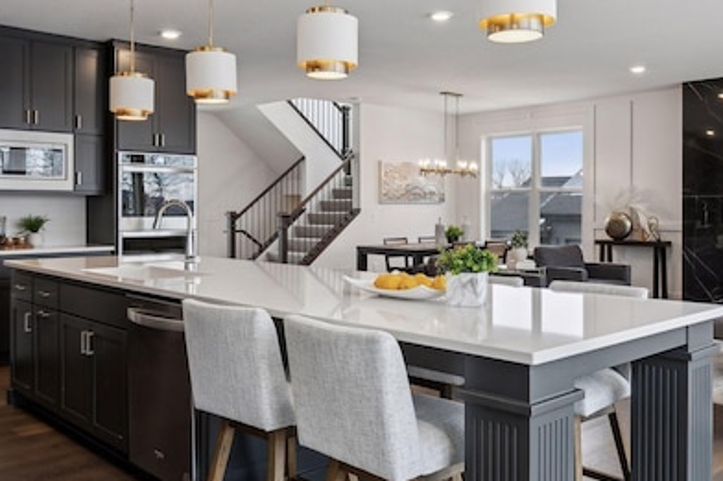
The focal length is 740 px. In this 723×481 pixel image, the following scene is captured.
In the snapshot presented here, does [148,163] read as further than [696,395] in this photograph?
Yes

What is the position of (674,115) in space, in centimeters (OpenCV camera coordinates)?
(375, -150, 878)

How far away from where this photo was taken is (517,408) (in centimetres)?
177

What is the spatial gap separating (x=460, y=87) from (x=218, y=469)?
6.80m

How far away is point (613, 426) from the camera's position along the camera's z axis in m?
2.91

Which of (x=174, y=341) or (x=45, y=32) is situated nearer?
(x=174, y=341)

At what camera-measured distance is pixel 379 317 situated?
229cm

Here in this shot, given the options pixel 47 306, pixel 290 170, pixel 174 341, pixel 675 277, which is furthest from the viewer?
pixel 290 170

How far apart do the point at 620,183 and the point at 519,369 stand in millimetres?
8200

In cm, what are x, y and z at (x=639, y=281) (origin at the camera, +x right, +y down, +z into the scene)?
(349, 51, 927)

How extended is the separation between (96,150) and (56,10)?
129 centimetres

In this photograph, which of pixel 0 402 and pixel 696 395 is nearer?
pixel 696 395

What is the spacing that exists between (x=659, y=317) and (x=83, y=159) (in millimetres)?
5154

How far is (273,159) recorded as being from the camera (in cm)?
1179

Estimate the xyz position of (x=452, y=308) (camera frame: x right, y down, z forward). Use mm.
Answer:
(309, 230, 2508)

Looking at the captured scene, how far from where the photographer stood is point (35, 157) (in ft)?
19.4

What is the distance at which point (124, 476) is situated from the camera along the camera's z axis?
3395 mm

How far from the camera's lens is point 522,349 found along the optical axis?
1753 mm

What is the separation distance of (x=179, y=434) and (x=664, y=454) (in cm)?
178

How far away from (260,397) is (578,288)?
5.30 feet

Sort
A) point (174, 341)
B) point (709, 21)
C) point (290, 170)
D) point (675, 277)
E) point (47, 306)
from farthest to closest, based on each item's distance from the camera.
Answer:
point (290, 170) → point (675, 277) → point (709, 21) → point (47, 306) → point (174, 341)

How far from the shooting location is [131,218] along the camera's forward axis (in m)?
6.28

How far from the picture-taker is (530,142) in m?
10.5
